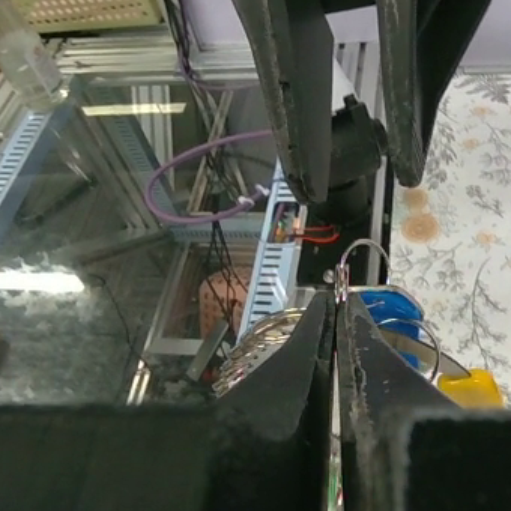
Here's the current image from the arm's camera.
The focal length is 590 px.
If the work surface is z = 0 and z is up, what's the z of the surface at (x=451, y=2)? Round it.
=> 40 centimeters.
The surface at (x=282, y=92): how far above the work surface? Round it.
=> 41 centimeters.
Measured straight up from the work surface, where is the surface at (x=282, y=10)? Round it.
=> 42 centimeters.
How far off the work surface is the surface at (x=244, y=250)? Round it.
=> 0 centimeters.
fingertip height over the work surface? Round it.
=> 37 centimeters.
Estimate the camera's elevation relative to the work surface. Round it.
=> 50 centimeters.
